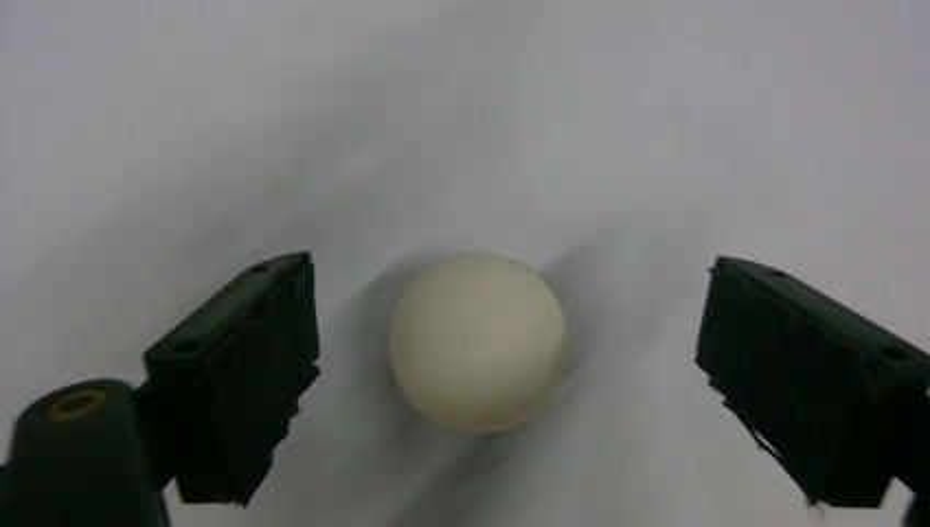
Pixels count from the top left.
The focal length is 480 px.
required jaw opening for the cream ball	3.7 cm
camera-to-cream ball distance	9.2 cm
